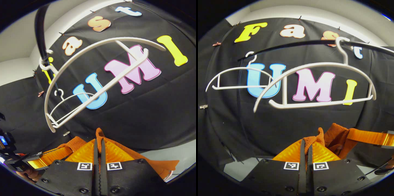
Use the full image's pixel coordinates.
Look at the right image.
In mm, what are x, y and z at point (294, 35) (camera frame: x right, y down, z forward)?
(-41, -638, 597)

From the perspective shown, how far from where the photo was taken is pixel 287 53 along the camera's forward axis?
635 mm

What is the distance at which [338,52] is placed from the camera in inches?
26.09

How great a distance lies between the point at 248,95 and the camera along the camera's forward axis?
0.629m

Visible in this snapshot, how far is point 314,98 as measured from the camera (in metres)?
0.711

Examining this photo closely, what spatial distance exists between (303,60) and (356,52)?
642 millimetres

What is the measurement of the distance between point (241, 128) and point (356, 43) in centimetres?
105.0

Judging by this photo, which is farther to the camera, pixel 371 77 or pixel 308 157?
pixel 371 77

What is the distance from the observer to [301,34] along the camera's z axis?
0.599 m

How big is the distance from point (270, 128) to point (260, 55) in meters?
0.699

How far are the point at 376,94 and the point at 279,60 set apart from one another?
1104 millimetres

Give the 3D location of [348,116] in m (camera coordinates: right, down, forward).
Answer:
(0.535, 0.217, 0.766)

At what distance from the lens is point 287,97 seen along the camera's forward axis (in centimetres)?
70.0

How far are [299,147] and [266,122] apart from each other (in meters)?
0.642

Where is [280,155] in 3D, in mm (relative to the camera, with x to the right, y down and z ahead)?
(-21, 78, 83)

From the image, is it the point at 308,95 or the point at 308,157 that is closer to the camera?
the point at 308,157

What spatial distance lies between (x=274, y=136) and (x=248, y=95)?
460mm

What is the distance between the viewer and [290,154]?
8.5cm

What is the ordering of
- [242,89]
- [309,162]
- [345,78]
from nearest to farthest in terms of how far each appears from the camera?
[309,162], [242,89], [345,78]

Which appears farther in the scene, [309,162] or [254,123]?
[254,123]

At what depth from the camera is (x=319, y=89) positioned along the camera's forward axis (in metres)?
0.704

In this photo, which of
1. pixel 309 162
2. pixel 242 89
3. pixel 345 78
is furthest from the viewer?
pixel 345 78

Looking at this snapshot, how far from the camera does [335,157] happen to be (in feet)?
0.234
